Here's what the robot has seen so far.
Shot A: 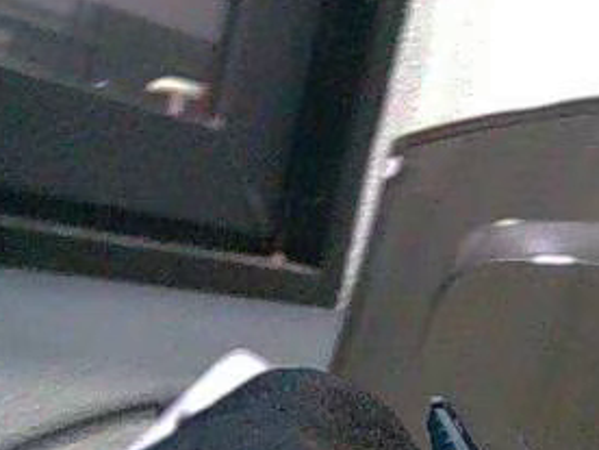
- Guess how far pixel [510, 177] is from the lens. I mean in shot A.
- approximately 0.423 m
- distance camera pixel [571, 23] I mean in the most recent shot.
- approximately 0.686 m
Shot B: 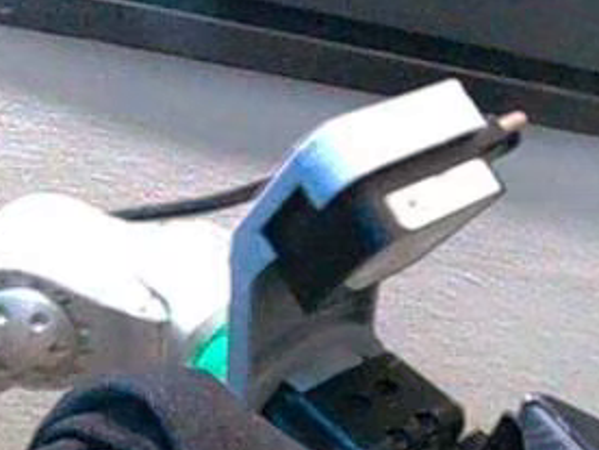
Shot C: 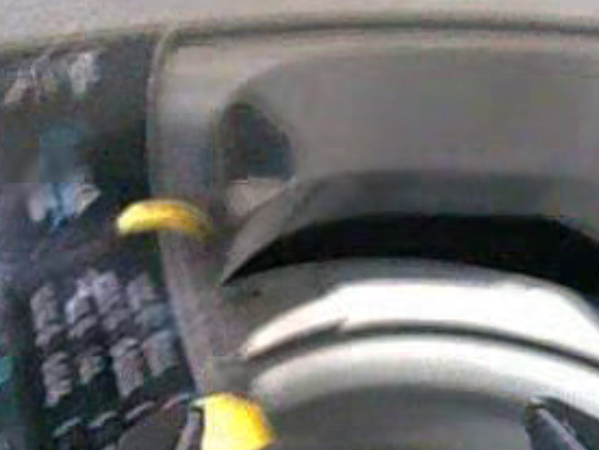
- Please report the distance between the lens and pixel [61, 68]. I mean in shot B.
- approximately 0.543 m
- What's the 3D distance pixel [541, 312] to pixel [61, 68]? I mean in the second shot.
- approximately 0.390 m
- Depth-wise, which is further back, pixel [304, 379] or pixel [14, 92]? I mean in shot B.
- pixel [14, 92]
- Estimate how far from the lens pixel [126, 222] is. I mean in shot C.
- approximately 0.262 m
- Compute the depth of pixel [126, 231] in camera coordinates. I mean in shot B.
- approximately 0.267 m
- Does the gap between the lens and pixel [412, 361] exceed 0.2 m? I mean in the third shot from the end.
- yes
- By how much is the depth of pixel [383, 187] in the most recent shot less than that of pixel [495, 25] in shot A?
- 0.289 m
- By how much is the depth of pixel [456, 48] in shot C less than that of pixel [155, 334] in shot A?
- 0.165 m
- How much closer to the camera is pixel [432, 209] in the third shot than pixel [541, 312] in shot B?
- 0.213 m
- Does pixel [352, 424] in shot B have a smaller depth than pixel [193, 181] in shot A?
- yes
